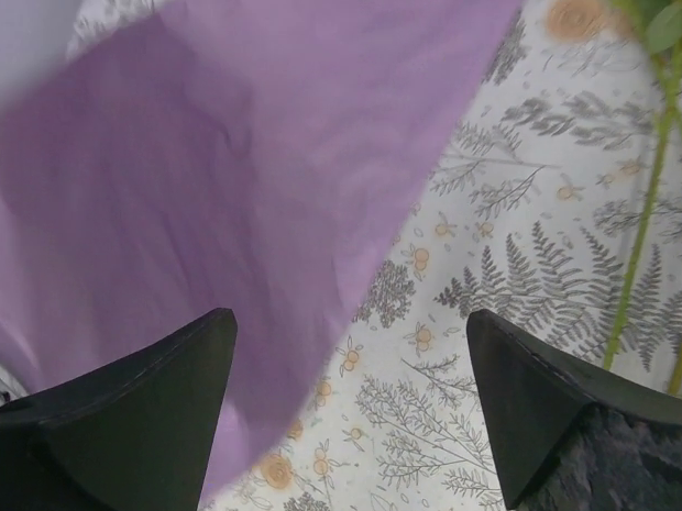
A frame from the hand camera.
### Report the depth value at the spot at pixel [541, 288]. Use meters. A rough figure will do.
0.32 meters

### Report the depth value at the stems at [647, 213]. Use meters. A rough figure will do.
0.29 meters

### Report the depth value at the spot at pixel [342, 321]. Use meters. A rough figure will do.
0.38 meters

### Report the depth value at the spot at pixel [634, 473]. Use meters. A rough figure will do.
0.06 meters

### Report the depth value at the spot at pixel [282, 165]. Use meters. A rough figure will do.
0.39 meters

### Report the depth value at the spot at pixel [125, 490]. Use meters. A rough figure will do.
0.08 meters

